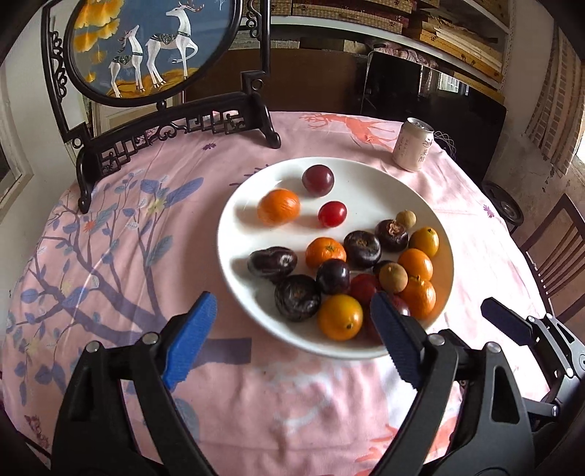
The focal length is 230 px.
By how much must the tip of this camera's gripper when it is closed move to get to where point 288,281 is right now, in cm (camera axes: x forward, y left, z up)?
(5.3, 0.3, -0.5)

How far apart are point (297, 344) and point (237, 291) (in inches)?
2.41

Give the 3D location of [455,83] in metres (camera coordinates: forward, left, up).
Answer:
(1.455, -1.667, 1.519)

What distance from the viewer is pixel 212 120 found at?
363mm

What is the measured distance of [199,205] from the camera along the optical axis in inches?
10.50

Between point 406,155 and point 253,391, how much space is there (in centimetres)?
40.9

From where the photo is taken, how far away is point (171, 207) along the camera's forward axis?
0.26 m

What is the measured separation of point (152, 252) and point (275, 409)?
8.14 inches

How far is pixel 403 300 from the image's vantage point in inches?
6.28

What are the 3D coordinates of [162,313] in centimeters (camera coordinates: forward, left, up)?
(17.9, 12.5, -7.8)

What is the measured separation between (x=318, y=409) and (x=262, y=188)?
239 millimetres

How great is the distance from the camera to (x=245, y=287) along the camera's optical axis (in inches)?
7.12

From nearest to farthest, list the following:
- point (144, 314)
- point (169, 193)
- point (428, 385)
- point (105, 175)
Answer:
point (428, 385) → point (144, 314) → point (169, 193) → point (105, 175)

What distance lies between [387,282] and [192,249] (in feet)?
0.65

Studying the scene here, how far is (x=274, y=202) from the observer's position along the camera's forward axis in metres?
0.22

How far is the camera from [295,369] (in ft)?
0.53

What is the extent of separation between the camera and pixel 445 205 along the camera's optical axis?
295 millimetres

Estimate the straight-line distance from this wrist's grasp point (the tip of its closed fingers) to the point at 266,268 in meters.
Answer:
0.06

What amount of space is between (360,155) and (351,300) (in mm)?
303

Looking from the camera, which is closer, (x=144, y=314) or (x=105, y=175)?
(x=144, y=314)

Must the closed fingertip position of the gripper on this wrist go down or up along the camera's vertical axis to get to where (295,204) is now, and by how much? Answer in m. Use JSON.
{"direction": "up", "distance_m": 0.063}

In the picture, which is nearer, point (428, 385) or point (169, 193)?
point (428, 385)

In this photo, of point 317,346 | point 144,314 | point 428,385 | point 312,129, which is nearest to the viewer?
point 428,385

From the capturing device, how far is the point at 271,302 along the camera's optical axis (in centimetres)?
18.6

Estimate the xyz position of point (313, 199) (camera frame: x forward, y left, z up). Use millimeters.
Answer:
(286, -26, 43)

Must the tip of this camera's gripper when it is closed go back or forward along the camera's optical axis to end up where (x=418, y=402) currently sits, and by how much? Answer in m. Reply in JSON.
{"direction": "back", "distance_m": 0.088}

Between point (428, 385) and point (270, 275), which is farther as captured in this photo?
point (270, 275)
